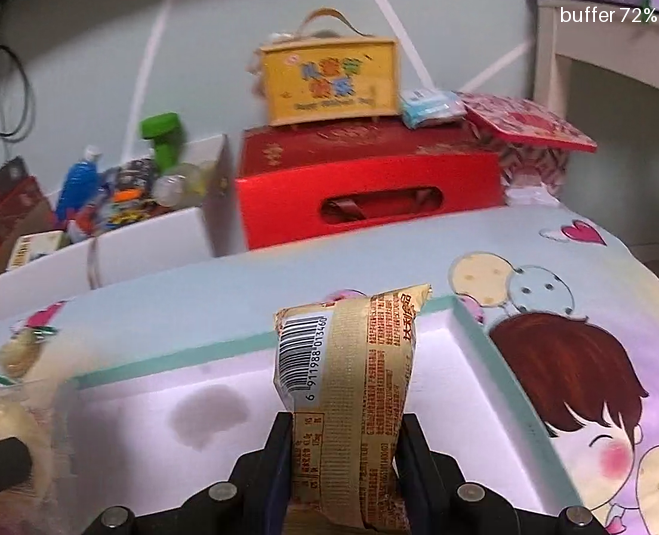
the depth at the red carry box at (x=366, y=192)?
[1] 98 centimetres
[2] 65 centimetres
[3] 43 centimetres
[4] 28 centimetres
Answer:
[3]
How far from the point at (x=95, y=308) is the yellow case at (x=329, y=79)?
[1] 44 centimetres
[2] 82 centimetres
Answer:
[1]
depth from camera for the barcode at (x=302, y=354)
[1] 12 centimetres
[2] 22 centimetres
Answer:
[1]
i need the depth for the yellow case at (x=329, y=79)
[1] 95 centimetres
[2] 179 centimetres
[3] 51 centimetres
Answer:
[3]
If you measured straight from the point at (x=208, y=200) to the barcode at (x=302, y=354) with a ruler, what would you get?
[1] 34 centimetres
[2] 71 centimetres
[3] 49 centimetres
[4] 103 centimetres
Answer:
[1]
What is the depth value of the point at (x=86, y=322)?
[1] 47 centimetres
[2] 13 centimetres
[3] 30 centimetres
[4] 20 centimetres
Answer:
[3]
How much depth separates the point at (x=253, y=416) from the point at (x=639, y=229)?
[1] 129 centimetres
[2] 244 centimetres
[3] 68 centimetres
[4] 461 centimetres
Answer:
[3]
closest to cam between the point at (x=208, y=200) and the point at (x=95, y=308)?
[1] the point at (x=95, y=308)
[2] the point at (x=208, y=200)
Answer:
[1]
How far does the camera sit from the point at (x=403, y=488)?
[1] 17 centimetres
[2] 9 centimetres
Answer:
[2]
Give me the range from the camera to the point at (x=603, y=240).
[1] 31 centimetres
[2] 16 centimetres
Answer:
[1]
